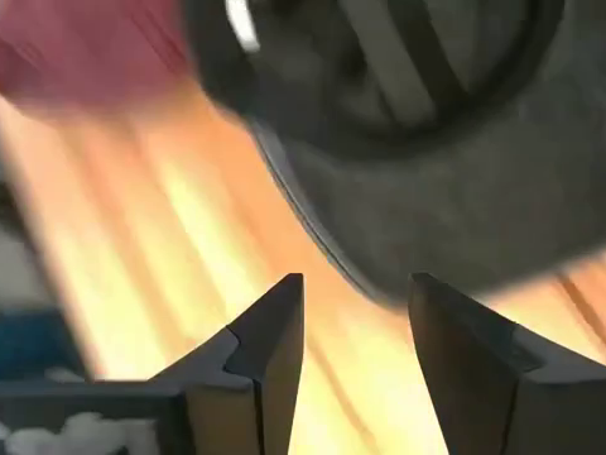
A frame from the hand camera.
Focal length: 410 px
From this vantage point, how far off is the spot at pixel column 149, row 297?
0.300m
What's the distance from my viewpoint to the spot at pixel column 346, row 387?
0.235m
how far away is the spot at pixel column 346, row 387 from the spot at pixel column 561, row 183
0.156m
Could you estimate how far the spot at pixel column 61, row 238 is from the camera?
0.341m
